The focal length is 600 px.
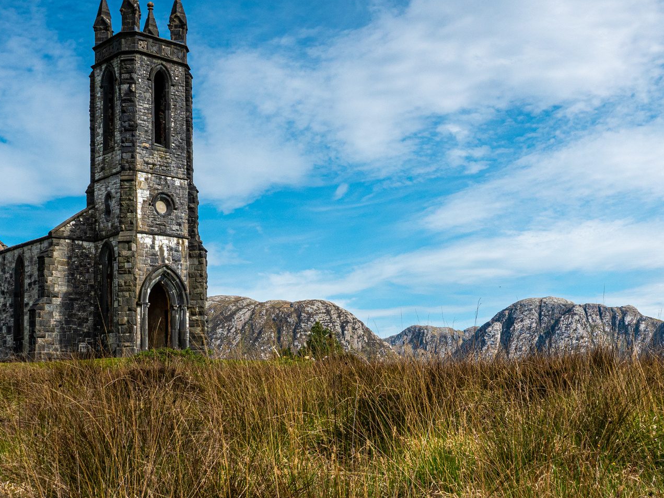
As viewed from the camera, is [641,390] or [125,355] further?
[125,355]

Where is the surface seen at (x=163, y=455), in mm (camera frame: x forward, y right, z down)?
(3341, -941, 1150)

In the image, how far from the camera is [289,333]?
8.35m

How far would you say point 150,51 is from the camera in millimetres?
22792

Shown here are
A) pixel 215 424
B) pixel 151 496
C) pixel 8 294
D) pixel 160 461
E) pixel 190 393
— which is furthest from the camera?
pixel 8 294

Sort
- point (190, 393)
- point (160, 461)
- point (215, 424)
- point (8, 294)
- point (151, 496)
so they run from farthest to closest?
point (8, 294)
point (190, 393)
point (215, 424)
point (160, 461)
point (151, 496)

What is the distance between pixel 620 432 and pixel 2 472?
13.3ft

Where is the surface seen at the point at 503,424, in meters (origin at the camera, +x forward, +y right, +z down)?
(4.39, 1.25, 1.28)

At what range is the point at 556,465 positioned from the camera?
11.2ft

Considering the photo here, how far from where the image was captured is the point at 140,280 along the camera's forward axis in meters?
21.3

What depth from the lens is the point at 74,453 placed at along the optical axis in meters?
3.35

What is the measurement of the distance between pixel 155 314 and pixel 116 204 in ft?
15.3

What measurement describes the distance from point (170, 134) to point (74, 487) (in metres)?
21.4

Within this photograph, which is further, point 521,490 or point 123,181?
point 123,181

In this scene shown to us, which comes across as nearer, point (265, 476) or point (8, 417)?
point (265, 476)

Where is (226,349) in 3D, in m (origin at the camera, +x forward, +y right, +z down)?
(7.63, -1.35, 1.28)

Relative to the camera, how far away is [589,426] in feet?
14.0

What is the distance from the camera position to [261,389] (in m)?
5.53

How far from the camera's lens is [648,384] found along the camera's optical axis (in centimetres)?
555

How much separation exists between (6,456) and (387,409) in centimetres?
286

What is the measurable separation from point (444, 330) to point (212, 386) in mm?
2860

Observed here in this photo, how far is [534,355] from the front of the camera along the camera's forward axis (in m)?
7.27

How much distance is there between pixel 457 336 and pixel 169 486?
4.80 metres
